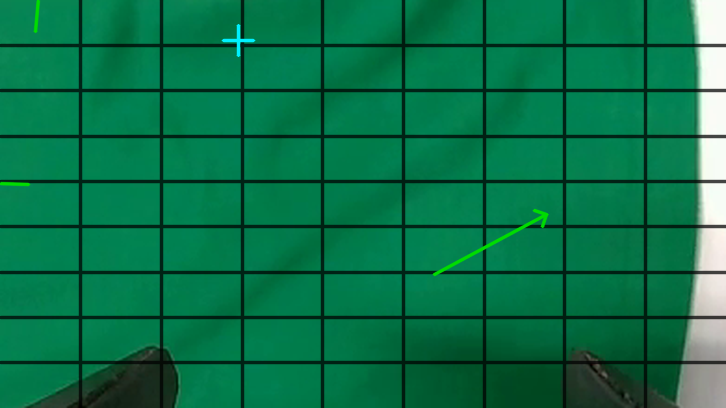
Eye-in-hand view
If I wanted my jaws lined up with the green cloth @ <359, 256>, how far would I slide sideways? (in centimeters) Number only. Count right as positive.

-0.8

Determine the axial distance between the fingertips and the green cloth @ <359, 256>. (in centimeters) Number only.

8.6

